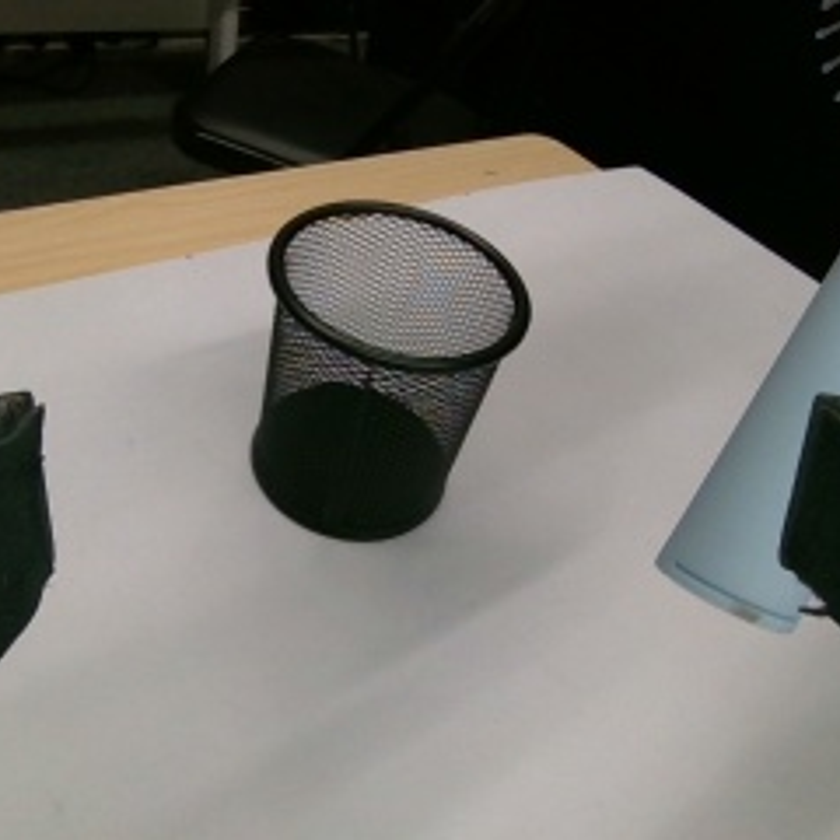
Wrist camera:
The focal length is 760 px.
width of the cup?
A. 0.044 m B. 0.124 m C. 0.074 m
C

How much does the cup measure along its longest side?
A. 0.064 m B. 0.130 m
B

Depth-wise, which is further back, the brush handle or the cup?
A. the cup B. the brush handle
A

